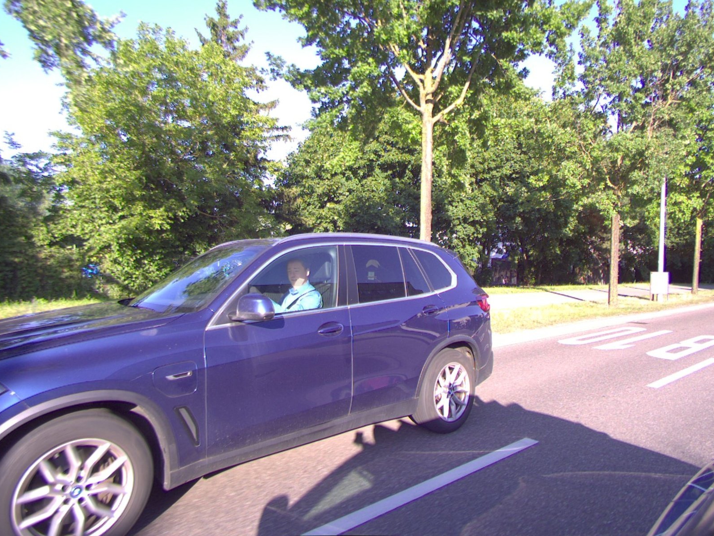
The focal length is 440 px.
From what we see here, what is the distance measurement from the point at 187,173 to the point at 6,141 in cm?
833

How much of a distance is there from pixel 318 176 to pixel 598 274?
32085 millimetres

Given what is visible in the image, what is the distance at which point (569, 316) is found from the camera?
1152 centimetres

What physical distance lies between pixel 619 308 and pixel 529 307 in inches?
105

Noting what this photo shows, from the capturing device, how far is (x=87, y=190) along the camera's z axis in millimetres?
15299

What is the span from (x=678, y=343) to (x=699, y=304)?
34.7 ft

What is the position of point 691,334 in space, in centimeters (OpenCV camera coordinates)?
(743, 141, 1008)

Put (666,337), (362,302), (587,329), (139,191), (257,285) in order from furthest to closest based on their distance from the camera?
(139,191), (587,329), (666,337), (362,302), (257,285)

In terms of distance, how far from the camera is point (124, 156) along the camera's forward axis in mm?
16547

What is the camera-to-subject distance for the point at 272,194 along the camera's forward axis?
1695 centimetres

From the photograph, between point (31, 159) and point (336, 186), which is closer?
point (31, 159)

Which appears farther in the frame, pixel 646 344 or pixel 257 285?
pixel 646 344

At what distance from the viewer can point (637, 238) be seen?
3912 centimetres

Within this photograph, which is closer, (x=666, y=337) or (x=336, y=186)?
(x=666, y=337)

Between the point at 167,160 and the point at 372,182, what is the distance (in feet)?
35.5

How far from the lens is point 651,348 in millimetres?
8217

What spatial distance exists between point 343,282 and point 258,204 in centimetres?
1639

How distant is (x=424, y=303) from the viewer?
3901mm

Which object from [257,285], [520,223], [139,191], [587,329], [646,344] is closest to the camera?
[257,285]

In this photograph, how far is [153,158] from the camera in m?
17.1

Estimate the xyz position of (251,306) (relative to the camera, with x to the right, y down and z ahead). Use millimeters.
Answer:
(-696, 242, 2912)

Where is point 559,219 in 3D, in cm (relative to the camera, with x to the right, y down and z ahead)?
(1268, -289, 2809)

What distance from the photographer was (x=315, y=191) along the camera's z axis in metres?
21.7
